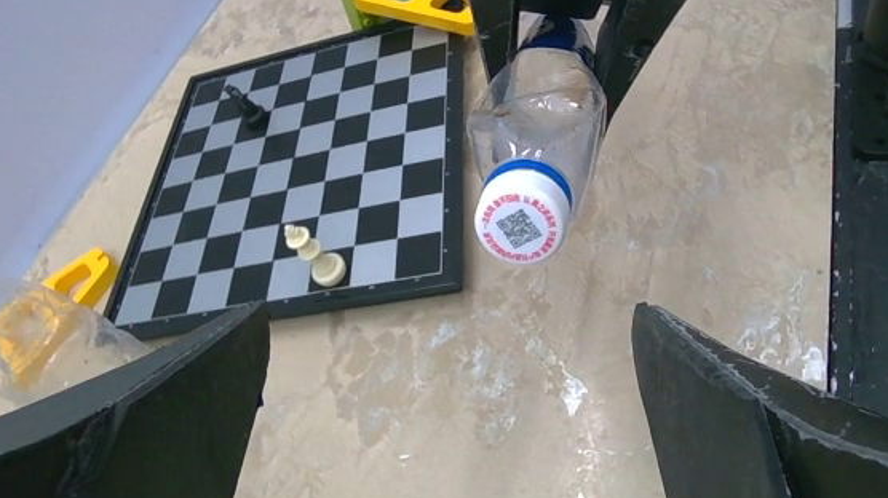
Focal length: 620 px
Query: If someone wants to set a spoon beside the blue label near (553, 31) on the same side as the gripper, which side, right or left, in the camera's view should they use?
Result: Left
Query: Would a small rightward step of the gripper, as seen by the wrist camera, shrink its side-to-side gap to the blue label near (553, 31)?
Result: Yes
